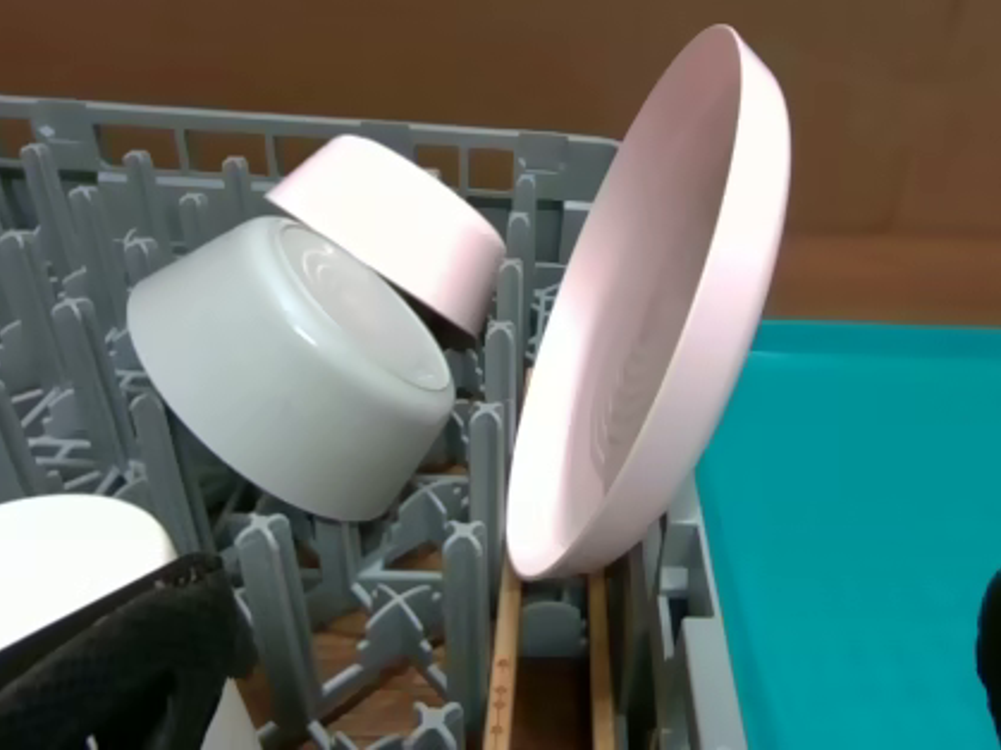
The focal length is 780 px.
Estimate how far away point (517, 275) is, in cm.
33.4
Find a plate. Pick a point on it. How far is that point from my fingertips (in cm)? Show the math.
Where the fingertips would meet: pixel (604, 596), depth ~ 9.5 cm
Plate: pixel (646, 297), depth ~ 30.3 cm
Ahead = object depth - fingertip depth = 30.3 - 9.5 = 20.8 cm
Right of the fingertips ~ 1.4 cm
Down from the fingertips ~ -4.3 cm
Straight-line distance = sqrt(ahead**2 + right**2 + down**2) = sqrt(20.8**2 + 1.4**2 + (-4.3)**2) = 21.3 cm
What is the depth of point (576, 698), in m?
0.26
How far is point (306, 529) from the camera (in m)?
0.28
